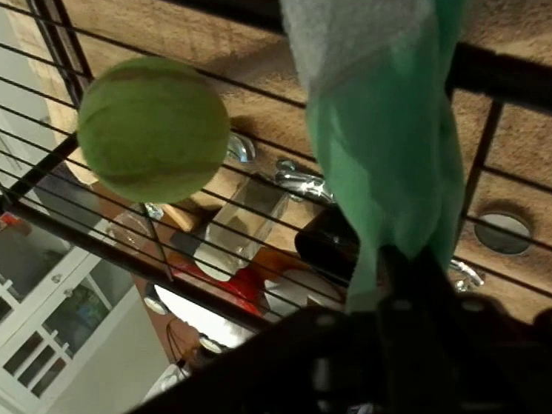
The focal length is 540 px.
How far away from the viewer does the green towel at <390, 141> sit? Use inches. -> About 6.1in.
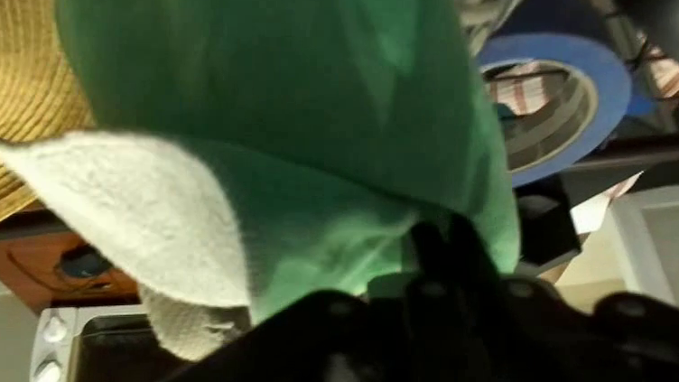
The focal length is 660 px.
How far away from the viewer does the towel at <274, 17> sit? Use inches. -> About 5.7in.
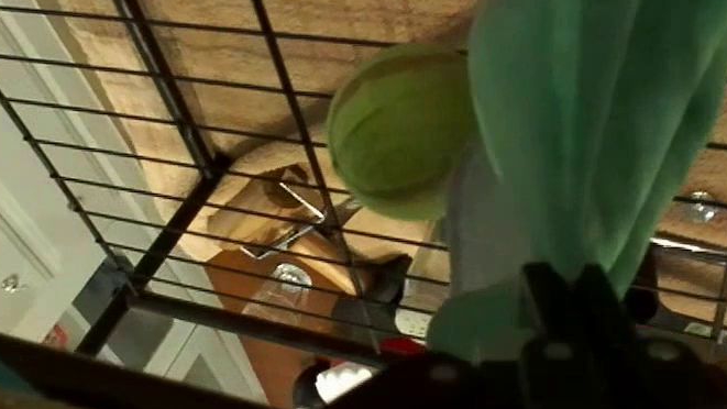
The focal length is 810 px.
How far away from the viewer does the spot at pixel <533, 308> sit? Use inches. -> About 5.8in.
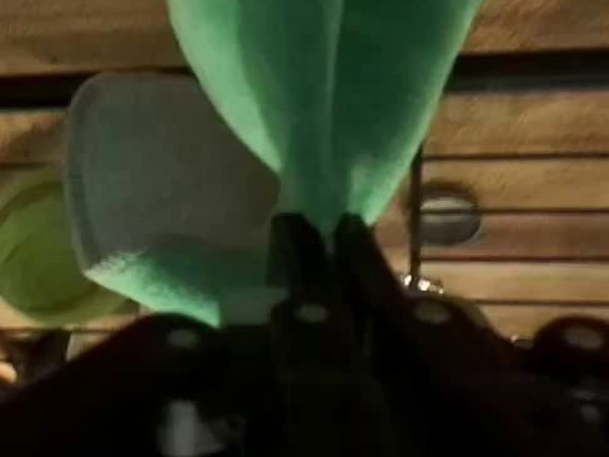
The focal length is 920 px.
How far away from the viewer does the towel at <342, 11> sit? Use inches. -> About 6.3in.
